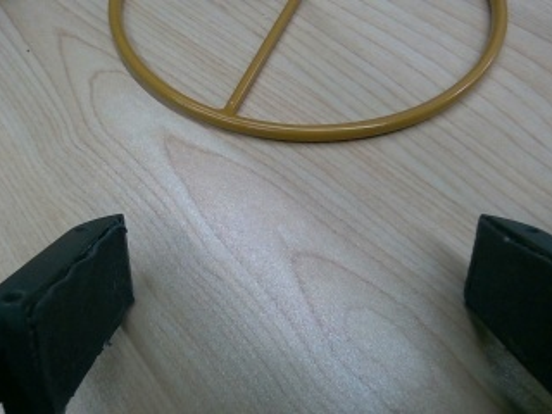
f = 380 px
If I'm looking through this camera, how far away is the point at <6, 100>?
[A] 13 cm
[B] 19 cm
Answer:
[A] 13 cm
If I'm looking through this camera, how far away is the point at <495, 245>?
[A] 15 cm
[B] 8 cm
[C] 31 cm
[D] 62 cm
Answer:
[B] 8 cm
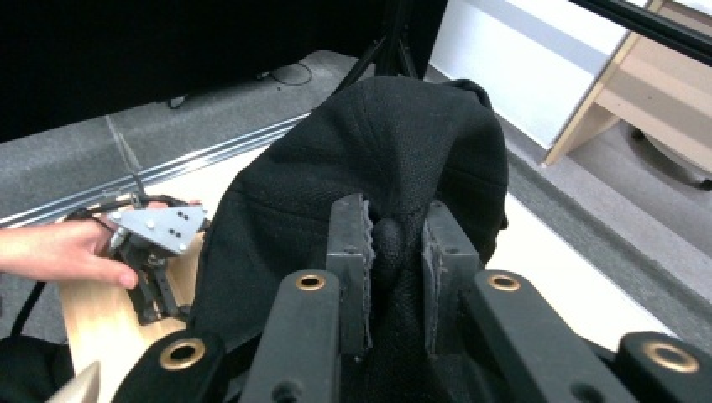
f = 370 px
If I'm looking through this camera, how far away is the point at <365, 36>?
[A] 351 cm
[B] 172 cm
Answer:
[B] 172 cm
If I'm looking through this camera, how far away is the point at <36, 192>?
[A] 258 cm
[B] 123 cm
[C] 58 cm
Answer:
[B] 123 cm
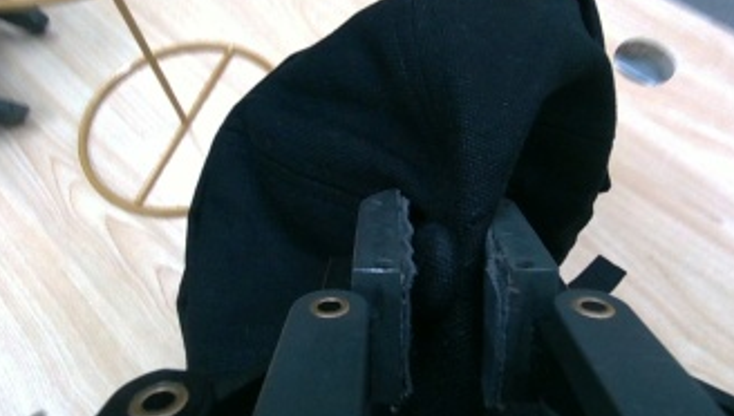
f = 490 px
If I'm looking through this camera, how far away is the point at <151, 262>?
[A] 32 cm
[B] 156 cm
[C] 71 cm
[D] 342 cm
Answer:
[A] 32 cm
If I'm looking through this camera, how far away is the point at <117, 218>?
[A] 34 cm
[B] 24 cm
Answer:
[A] 34 cm
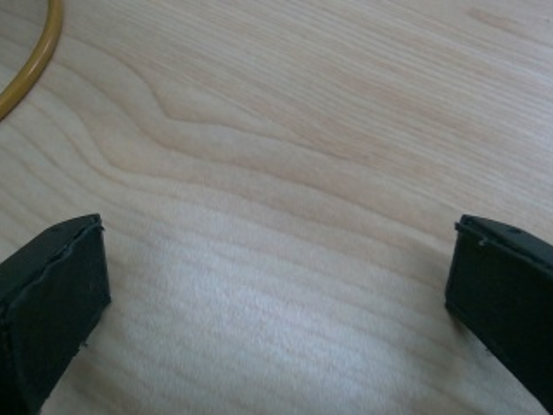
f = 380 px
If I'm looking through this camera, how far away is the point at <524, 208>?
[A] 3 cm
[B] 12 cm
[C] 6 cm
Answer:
[B] 12 cm
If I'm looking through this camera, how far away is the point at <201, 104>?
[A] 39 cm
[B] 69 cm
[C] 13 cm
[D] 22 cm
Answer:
[C] 13 cm
